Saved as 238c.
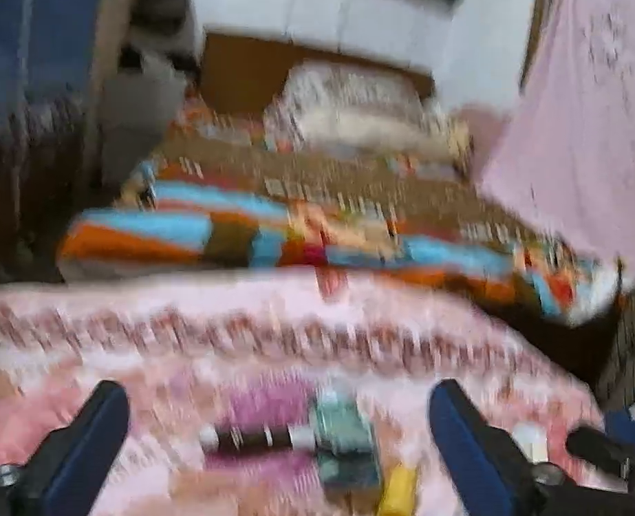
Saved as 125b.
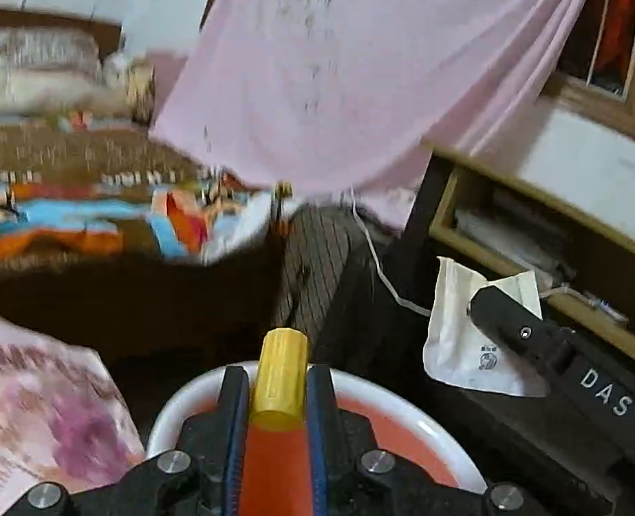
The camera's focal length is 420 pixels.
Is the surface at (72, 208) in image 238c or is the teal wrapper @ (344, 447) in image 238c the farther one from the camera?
The surface at (72, 208) in image 238c

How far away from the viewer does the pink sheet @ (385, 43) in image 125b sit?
43.8 inches

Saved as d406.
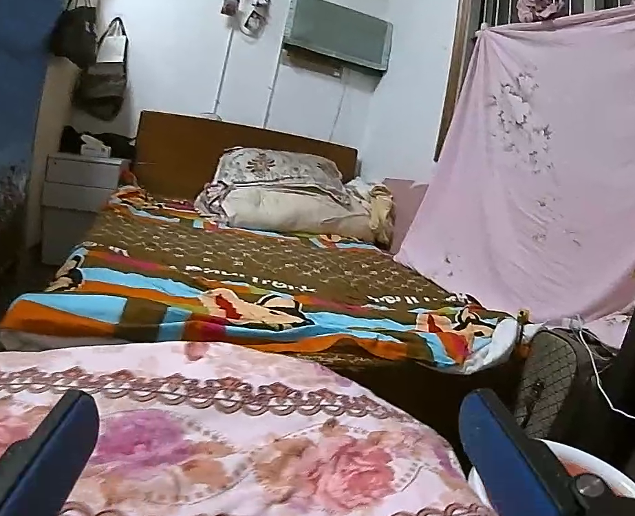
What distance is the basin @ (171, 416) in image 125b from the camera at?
10.7 inches

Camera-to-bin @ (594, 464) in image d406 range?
16.6 inches

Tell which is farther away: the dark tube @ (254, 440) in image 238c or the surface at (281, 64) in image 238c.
The surface at (281, 64) in image 238c

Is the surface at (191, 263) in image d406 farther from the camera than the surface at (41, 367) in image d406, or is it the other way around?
The surface at (191, 263) in image d406

